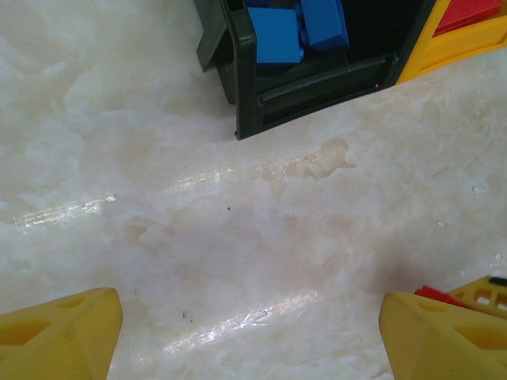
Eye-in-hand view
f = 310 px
my fingertips and the blue lego at (325, 29), less than 9 inches apart? True or false?
Answer: True
